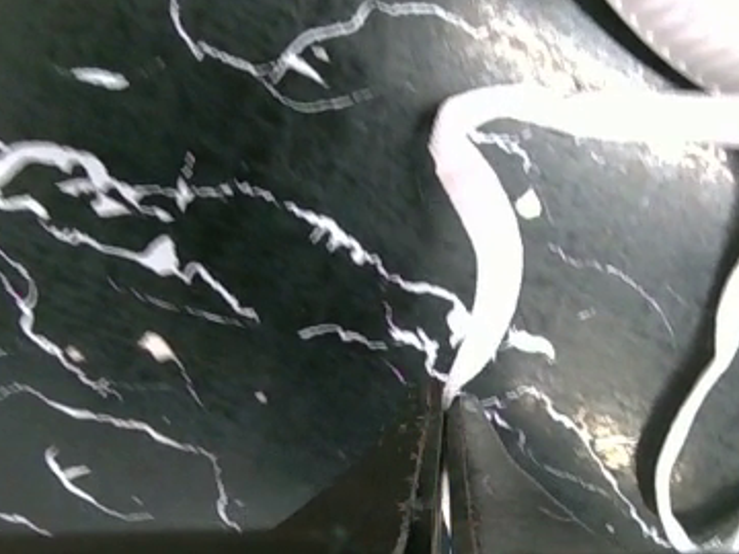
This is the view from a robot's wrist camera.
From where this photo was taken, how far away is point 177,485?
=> About 19.5 centimeters
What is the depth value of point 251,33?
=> About 17.3 centimeters
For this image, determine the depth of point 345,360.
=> About 18.7 centimeters
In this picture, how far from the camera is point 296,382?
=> About 18.9 centimeters
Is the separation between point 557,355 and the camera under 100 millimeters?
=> No
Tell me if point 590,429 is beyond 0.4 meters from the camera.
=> No
